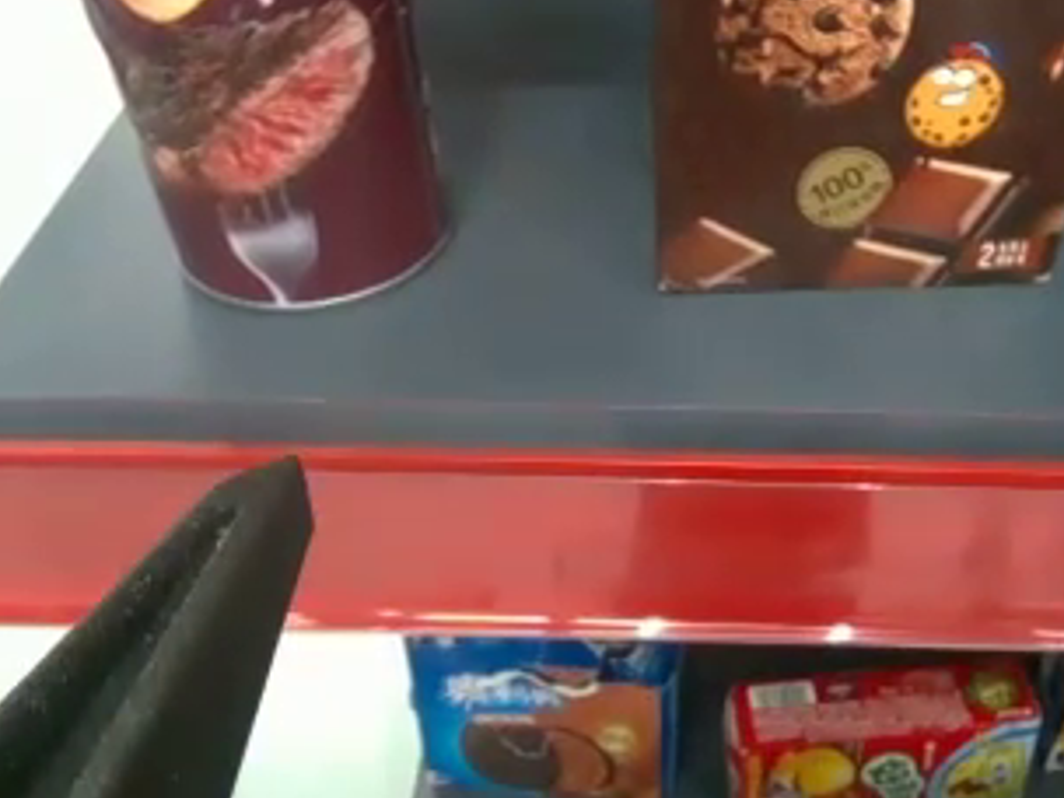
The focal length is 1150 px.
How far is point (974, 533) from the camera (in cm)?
22.9
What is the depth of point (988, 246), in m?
0.244
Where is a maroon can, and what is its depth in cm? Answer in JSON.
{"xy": [253, 19], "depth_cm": 20.2}
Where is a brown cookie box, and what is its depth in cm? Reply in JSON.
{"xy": [883, 57], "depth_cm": 21.3}
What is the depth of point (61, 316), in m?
0.249
